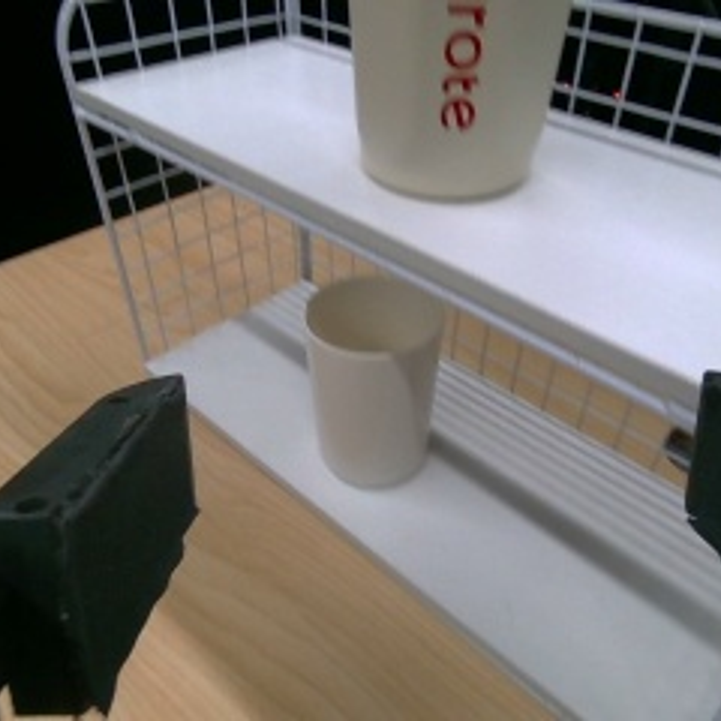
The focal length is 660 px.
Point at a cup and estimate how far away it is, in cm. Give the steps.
Position in the image: (374, 319)
Opposite edges: (375, 277), (375, 485)
Apparent size = 485 − 277 = 208 px
True size ≈ 11.5 cm
Depth = focal length × true size ÷ apparent size = 660 × 11.5 ÷ 208 = 36.5 cm
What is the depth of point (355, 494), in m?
0.370
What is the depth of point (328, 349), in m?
0.308
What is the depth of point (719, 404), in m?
0.089
